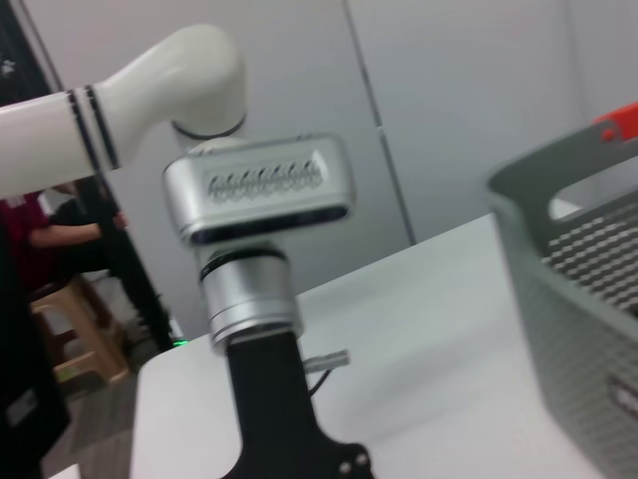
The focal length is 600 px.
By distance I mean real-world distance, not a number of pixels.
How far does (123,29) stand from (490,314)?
0.583m

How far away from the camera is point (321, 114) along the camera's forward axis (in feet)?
2.828

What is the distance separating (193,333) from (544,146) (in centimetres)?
67.0

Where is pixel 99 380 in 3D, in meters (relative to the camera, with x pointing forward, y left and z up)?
(2.403, 0.892, -0.542)

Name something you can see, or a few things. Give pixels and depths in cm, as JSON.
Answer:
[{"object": "worktop", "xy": [419, 329], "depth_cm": 63.6}, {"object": "bin", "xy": [577, 259], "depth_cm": 48.3}]

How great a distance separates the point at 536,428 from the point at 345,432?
0.529ft

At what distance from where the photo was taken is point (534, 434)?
457mm

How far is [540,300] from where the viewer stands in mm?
378

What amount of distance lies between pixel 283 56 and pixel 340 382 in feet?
1.508

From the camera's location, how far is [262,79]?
83.6 cm

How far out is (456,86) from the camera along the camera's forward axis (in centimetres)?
86.2

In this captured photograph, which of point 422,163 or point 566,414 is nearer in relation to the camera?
point 566,414

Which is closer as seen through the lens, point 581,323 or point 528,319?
point 581,323

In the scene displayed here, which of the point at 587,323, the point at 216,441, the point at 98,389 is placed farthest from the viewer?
the point at 98,389

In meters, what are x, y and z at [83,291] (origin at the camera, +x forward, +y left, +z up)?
(2.342, 0.931, -0.187)

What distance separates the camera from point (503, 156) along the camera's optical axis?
0.908m

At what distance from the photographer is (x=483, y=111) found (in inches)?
34.60

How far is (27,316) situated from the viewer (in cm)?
90.3
